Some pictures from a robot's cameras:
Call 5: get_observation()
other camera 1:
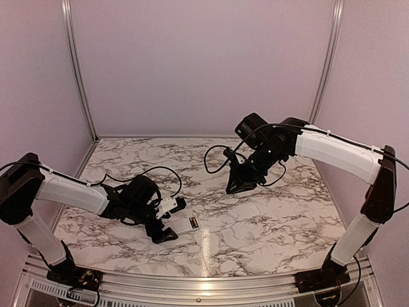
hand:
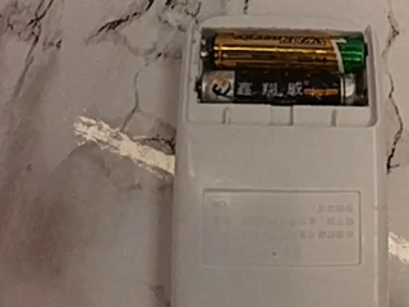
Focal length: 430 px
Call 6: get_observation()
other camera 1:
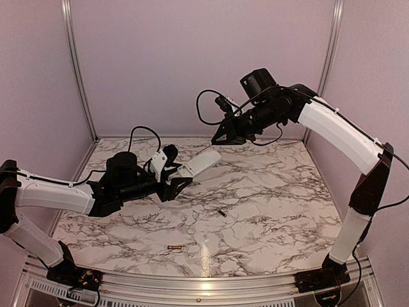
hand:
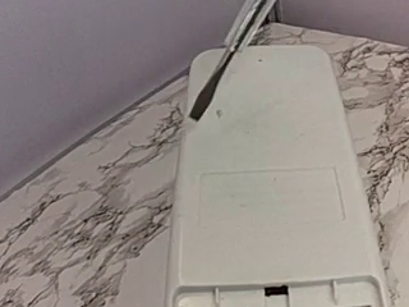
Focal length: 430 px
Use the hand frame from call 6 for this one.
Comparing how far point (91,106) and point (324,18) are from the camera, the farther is point (324,18).
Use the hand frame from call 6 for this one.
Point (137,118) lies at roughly 61.1 cm from the camera.
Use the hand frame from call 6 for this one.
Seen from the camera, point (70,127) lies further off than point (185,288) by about 51.2 cm.
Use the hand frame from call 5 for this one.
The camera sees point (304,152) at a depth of 10.5 cm.
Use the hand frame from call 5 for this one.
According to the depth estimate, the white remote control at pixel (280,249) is 10.1 cm from the camera.
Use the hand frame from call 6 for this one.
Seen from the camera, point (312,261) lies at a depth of 9.8 cm.
